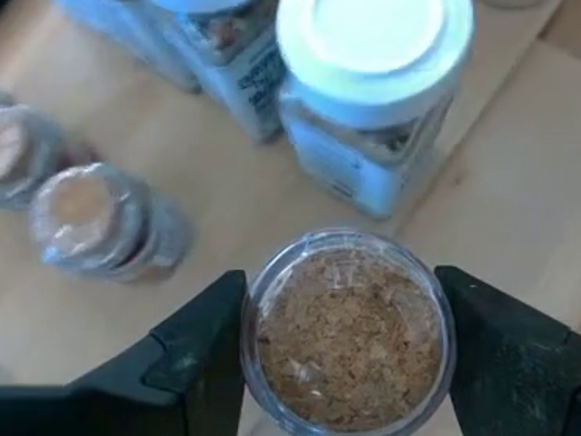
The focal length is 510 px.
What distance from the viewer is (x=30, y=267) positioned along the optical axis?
233 mm

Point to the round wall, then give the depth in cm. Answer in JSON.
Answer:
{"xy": [259, 342], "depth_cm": 9.0}

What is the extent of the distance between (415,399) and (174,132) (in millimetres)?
182

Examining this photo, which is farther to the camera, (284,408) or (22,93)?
(22,93)

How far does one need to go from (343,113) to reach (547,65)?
0.197 m

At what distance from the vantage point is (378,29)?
11.4cm

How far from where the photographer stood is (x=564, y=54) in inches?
10.31

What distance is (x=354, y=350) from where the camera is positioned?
0.088 m

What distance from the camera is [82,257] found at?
16.9cm

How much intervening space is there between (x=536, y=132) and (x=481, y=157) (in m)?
0.031

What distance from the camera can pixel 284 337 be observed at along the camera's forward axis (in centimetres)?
8.9

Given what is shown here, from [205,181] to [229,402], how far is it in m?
0.156

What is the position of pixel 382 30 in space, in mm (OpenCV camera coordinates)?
(21, -43, 114)

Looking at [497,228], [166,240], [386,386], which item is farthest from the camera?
[497,228]

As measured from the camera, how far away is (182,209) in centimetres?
22.8

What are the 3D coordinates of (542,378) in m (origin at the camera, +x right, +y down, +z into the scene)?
(0.032, 0.021, 0.065)

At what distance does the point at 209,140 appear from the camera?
0.763 ft

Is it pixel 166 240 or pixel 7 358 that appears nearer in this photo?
pixel 166 240
